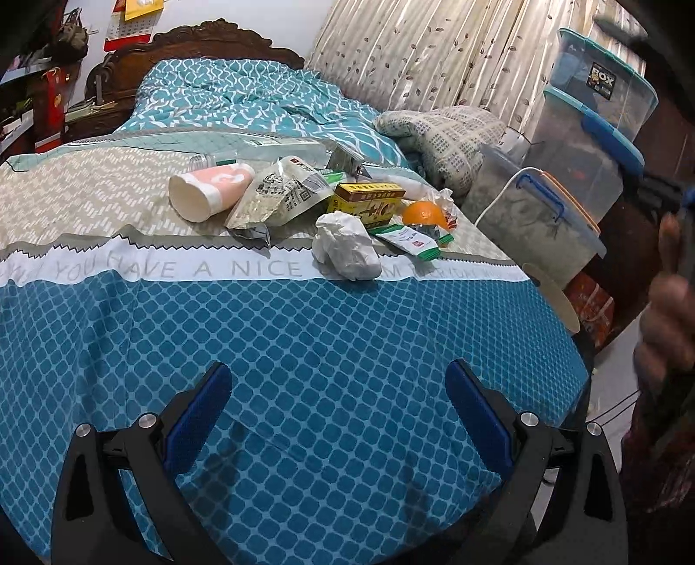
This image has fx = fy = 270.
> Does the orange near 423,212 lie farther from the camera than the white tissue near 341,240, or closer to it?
farther
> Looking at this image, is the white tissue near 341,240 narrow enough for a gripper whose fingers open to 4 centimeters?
Nope.
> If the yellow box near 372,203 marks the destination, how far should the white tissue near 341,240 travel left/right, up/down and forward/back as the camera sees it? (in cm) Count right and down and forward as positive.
3.7, -6.1, 8.0
